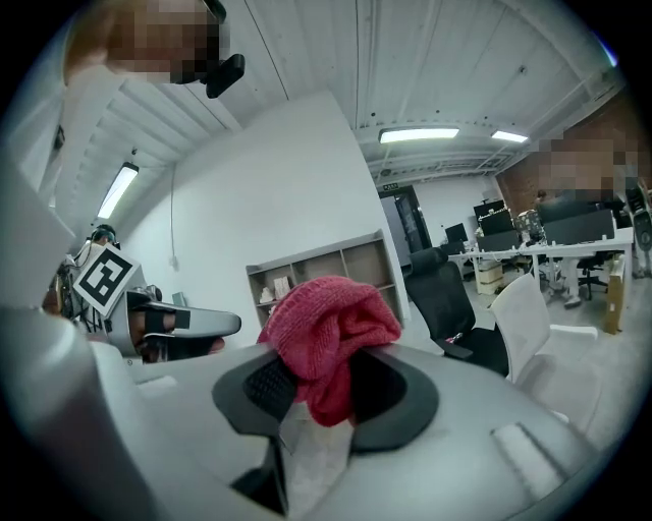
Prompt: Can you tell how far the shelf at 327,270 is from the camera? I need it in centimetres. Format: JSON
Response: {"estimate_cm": 100.8}

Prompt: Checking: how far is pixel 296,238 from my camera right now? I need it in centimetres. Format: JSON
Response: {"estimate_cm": 103.9}

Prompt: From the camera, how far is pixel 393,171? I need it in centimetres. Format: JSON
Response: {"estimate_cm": 301.2}

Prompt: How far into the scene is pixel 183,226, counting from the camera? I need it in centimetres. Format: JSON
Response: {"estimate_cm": 119.1}

